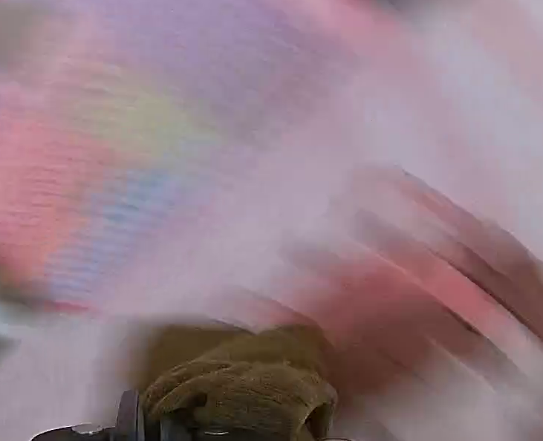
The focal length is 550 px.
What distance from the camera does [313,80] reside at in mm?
297

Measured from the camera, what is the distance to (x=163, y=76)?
30.5 cm

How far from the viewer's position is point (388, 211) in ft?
0.79

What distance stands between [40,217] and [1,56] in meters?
0.12

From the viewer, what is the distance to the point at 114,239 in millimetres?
365

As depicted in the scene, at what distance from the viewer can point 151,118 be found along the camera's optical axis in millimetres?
319

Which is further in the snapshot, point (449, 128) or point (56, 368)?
point (56, 368)

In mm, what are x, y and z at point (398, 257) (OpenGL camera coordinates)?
(53, -14, -228)

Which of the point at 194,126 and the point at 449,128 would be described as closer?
the point at 449,128

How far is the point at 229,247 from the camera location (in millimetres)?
312

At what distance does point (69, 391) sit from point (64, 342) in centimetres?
5.0

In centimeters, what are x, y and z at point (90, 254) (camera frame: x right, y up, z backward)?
(-12.6, -2.3, -37.4)

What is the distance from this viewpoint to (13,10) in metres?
0.29

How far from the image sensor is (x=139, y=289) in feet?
1.20

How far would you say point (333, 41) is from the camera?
0.28m

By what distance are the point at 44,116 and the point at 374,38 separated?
204mm

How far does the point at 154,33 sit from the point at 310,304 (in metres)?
0.17

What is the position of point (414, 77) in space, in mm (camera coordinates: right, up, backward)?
(70, 68, -255)

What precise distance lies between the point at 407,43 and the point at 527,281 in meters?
0.14

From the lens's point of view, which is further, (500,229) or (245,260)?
(245,260)

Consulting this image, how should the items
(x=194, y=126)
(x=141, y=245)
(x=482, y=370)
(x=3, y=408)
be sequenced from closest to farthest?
(x=482, y=370), (x=194, y=126), (x=141, y=245), (x=3, y=408)

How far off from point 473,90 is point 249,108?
0.428 ft

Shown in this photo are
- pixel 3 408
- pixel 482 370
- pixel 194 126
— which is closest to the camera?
pixel 482 370
